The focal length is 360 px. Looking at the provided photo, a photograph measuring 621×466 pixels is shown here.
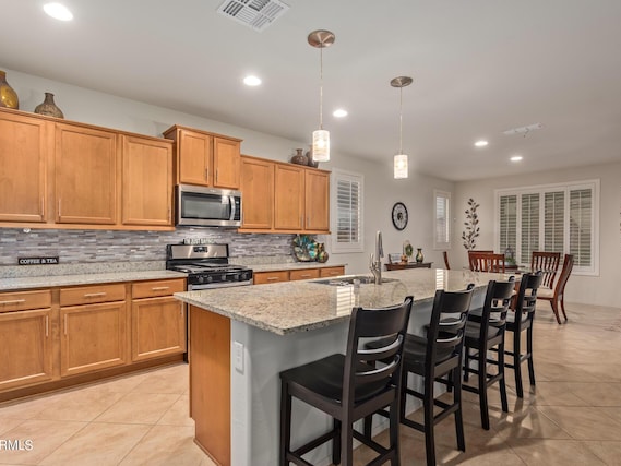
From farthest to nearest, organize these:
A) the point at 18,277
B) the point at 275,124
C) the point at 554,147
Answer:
the point at 554,147, the point at 275,124, the point at 18,277

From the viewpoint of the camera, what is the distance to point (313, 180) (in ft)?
16.4

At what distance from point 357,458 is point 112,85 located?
3561 mm

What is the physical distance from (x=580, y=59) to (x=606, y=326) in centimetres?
408

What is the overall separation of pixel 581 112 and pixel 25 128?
528cm

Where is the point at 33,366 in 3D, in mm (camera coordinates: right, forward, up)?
(-2074, 2629, -995)

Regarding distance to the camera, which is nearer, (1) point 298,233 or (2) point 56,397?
(2) point 56,397

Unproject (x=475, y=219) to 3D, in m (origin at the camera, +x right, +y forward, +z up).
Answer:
(3.79, 8.24, 0.30)

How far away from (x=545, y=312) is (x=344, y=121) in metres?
4.68

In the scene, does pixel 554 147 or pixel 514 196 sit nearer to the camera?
pixel 554 147

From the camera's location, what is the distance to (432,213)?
7899 mm

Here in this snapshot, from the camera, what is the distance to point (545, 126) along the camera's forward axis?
4.29 meters

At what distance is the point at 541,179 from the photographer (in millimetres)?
7180

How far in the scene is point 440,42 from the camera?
249 centimetres

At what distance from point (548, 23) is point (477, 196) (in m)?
6.39

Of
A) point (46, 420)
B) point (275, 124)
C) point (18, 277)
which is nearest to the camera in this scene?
point (46, 420)

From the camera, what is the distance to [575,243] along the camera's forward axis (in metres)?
6.79

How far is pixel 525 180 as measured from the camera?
7.43 metres

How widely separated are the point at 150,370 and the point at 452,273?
3.06 m

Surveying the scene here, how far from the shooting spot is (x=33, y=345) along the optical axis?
8.62 ft

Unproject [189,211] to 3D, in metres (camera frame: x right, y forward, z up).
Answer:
(-1.26, 3.66, 0.23)

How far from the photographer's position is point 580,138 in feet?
15.8

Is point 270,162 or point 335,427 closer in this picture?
point 335,427
